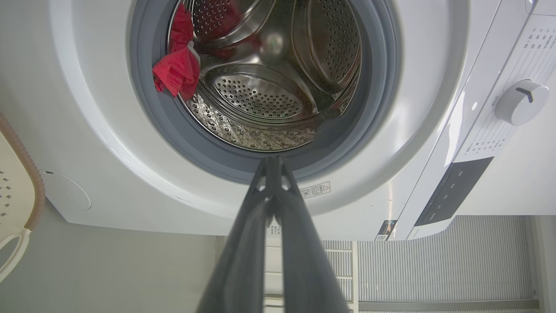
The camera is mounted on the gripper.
pixel <101, 118> depth (from camera) = 12 inches
pixel <35, 125> camera range = 12 inches
Distance (pixel <438, 128>, pixel <101, 118>) = 19 inches
estimated depth of pixel <397, 168> = 13 inches
pixel <336, 213> rearward offset from pixel <100, 46> = 5 inches
